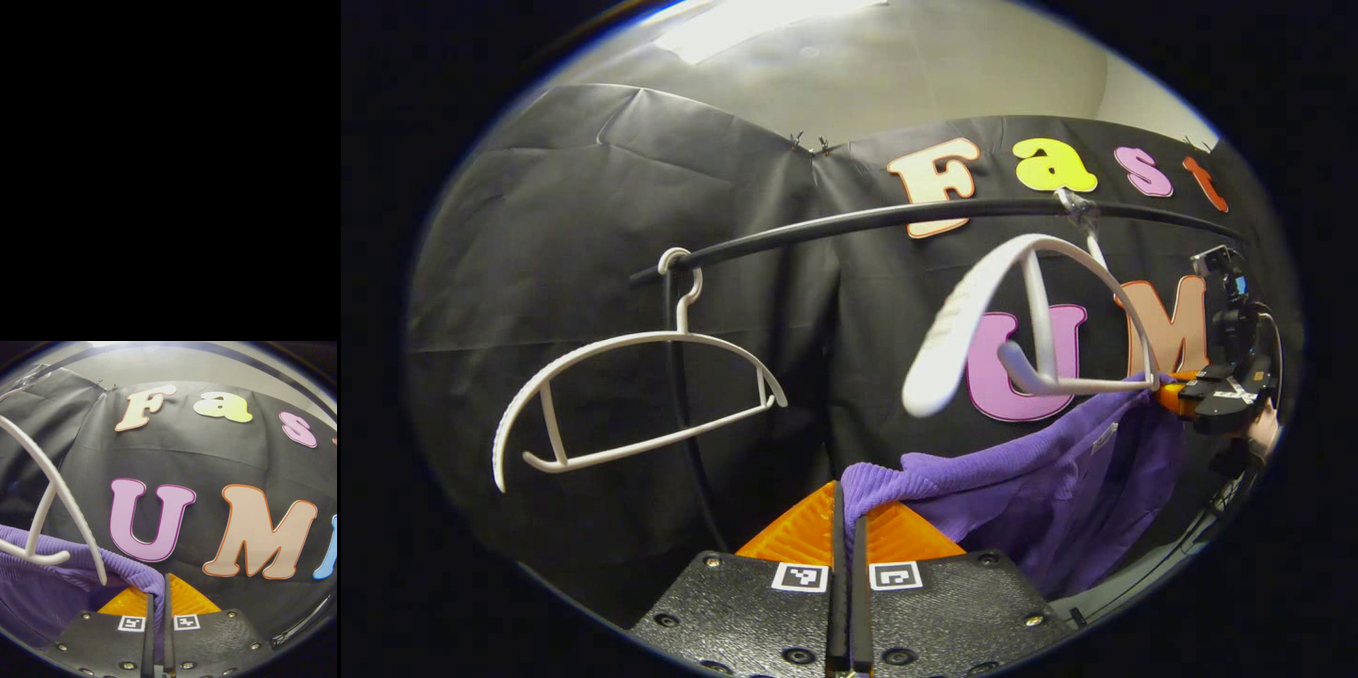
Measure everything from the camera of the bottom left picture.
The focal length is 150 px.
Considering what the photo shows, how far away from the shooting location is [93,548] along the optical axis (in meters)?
0.09

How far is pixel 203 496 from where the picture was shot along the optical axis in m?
0.40

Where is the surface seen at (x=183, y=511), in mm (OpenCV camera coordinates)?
(41, 5, 409)

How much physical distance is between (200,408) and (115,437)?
0.37 meters

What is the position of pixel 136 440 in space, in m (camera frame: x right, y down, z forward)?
(-0.111, -0.281, 0.477)

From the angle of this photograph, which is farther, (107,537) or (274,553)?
(107,537)

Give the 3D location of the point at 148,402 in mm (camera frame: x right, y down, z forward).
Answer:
(-79, -558, 514)

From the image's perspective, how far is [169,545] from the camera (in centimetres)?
42.5

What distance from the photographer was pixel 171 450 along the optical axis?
1.434ft

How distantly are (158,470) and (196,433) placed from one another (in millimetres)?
199

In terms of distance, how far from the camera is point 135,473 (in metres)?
0.46

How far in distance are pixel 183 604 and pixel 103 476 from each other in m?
0.52

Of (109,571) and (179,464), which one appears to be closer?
(109,571)

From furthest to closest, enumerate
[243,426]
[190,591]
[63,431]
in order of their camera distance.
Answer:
[63,431]
[243,426]
[190,591]

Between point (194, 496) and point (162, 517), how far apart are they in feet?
0.37

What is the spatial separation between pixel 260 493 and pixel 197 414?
39.6 centimetres

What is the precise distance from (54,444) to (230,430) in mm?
701

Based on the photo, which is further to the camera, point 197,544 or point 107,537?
point 107,537

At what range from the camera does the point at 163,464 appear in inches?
17.19

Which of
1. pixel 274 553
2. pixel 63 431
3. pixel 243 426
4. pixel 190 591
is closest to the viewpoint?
pixel 190 591

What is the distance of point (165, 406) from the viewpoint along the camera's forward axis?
0.49 meters

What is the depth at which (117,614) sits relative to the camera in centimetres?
6.8

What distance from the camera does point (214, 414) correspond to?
43.9 centimetres
